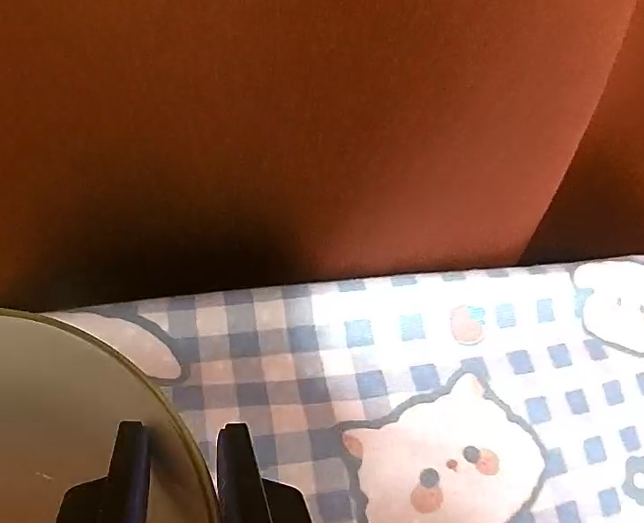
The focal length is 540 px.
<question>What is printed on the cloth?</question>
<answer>It has a blue-and-white check with cartoon animal faces.</answer>
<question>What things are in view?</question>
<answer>Patterned cloth, round-edged object, reddish-brown surface, dark gripper fingers</answer>
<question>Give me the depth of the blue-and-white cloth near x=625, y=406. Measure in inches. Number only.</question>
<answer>10.8</answer>
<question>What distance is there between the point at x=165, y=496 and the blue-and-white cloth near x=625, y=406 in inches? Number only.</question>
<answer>10.7</answer>
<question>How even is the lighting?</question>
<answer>Uneven, with bright and shadowed areas</answer>
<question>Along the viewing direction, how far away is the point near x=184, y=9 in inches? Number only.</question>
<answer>6.2</answer>
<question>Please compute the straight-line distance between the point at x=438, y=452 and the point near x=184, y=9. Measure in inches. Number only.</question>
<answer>8.4</answer>
